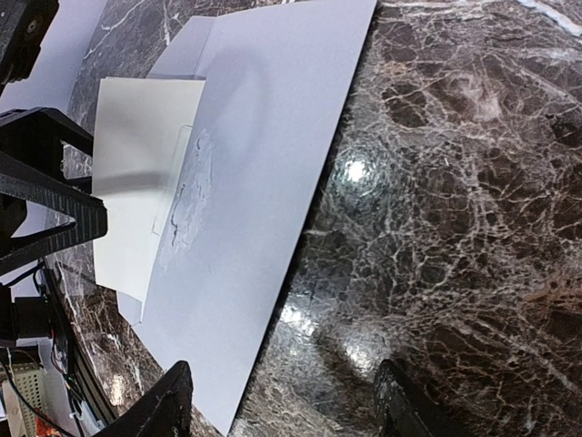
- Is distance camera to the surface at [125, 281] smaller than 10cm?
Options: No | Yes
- No
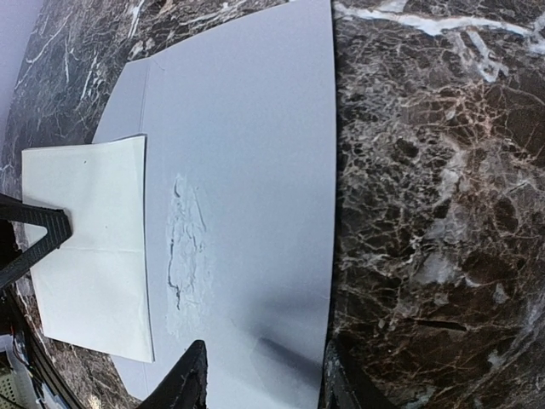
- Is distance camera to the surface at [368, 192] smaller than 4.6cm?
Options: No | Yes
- No
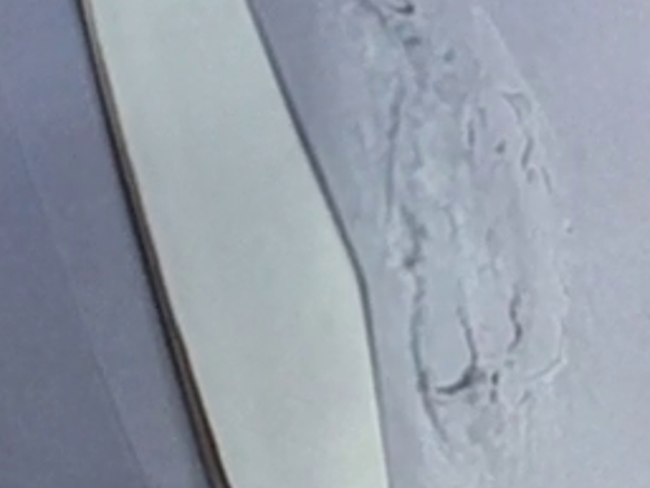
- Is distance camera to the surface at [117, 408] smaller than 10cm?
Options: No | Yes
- Yes
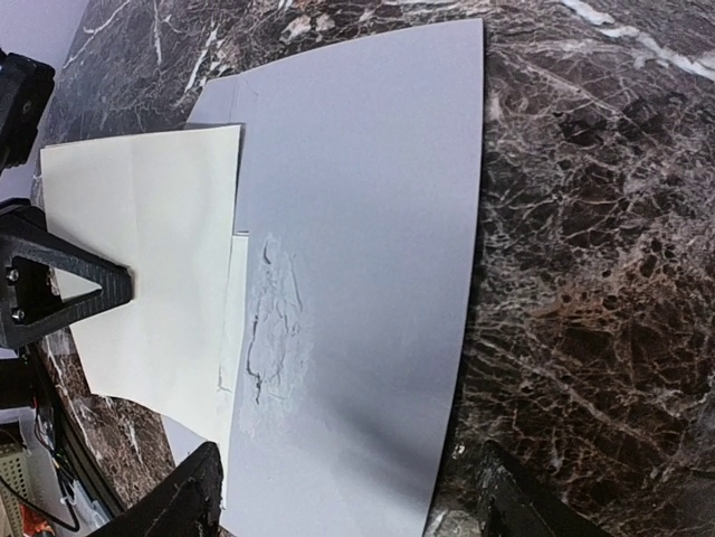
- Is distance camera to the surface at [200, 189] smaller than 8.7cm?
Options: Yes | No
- No
